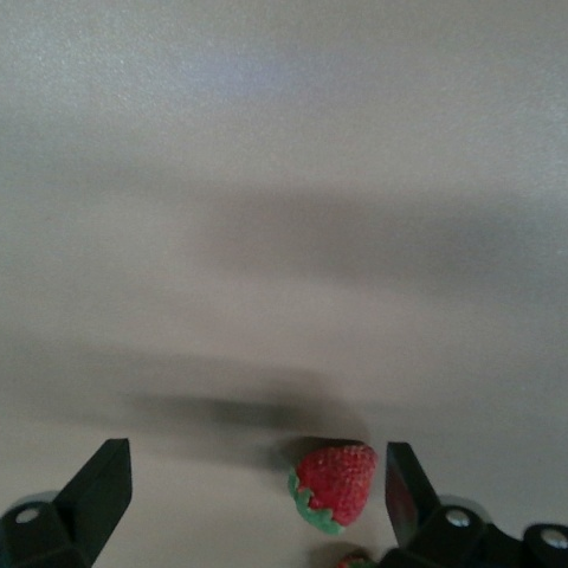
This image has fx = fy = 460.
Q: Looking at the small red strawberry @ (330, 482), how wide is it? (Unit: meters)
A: ~0.03 m.
